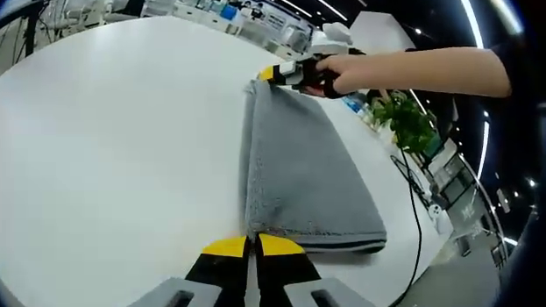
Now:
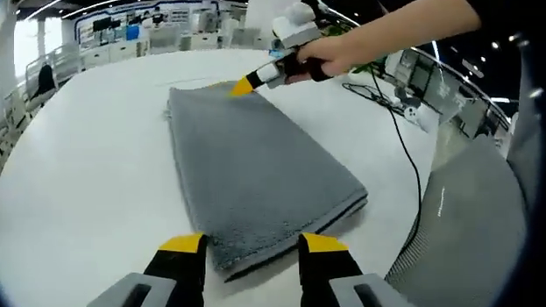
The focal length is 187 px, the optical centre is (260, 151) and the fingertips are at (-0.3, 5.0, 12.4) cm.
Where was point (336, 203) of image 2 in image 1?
[358, 232]
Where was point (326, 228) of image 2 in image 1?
[338, 248]
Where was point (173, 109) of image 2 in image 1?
[256, 88]
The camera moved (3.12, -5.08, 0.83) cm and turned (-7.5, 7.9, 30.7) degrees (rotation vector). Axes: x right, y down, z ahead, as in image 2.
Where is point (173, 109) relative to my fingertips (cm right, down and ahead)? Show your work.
Same point in image 1: (256, 88)
Lens distortion: small
Corrected for the turn = (256, 88) rotated by (7.5, -7.9, -30.7) degrees = (189, 78)
Disparity in y = 78 - 109 = -31 px
Pixels from centre = 78 - 151 = -73 px
Depth = (focal length * move down - pixels from centre * move ahead) / disparity = (187 * (-5.08) - (-73) * 0.83) / (-31) = (-949.96 - (-60.59)) / (-31) = -889.37 / (-31) = 28.7 cm
Right of the camera ~ -14.9 cm
Down from the camera ~ -7.2 cm
From the fingertips = (right, down, depth) - fingertips = (-14.9, -7.2, 28.7) - (-0.3, 5.0, 12.4) = (-14.6, -12.2, 16.3) cm
Would closing now pinch that exact spot? no
